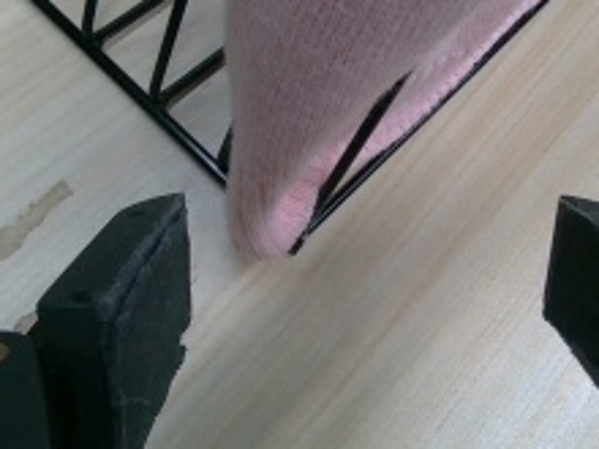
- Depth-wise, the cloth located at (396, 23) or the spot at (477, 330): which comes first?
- the cloth located at (396, 23)
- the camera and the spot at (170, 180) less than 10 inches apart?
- yes
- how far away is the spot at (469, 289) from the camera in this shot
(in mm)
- roughly 179 millimetres
